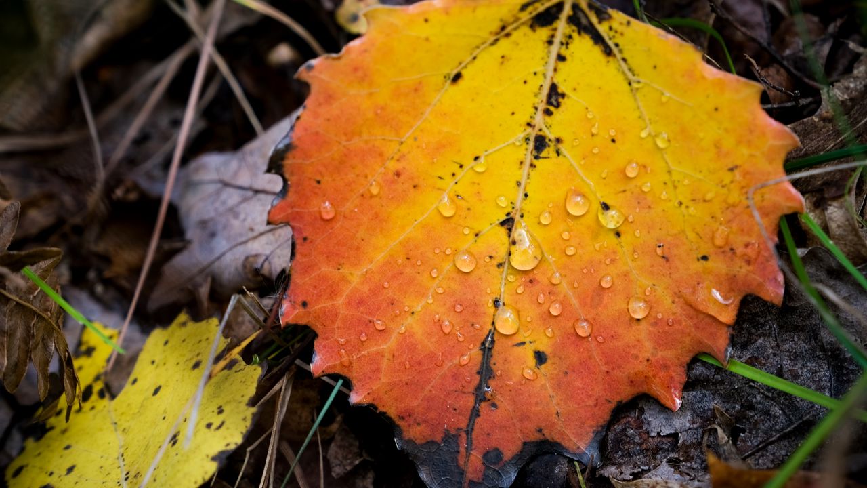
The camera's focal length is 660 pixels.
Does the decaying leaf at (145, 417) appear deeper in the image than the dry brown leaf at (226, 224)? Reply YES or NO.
NO
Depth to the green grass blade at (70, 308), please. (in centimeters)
About 8.7 cm
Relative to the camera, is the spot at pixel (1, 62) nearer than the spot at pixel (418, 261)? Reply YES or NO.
NO
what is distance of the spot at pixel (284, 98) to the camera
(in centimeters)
About 13.8 cm
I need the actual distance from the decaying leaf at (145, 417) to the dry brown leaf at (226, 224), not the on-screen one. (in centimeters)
About 3.8 cm
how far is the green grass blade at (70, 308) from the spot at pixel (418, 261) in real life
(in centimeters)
About 4.7 cm
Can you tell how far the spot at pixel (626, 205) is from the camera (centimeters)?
About 8.3 cm
